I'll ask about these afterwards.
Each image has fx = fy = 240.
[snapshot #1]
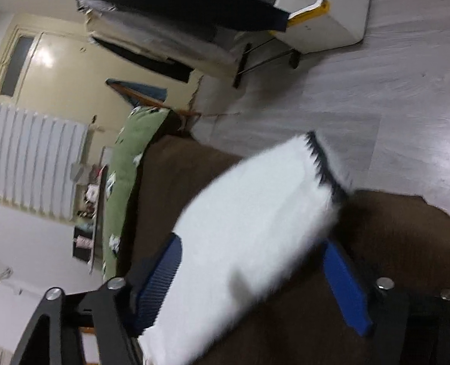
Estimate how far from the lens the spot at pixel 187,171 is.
about 33.5 cm
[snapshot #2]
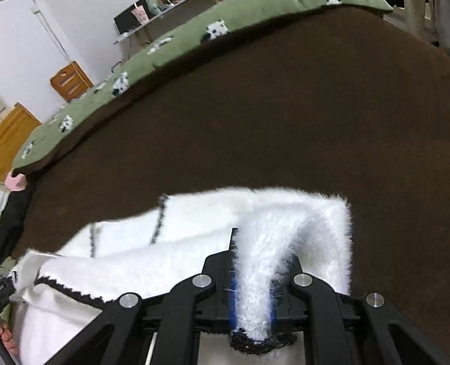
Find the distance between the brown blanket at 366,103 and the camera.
about 23.1 cm
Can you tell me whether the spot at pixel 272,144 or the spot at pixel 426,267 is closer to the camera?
the spot at pixel 426,267
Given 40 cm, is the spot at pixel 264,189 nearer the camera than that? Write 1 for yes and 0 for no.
1
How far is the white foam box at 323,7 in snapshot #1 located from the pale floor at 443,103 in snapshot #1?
about 42.4 cm
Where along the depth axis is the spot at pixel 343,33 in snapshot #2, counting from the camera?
about 36.5 cm
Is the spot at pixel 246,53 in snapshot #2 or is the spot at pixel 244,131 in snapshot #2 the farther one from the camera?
the spot at pixel 246,53 in snapshot #2
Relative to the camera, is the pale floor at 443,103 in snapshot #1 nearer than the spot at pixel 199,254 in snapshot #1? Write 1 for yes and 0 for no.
0
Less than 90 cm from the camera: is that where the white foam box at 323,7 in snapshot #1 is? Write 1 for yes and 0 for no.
1
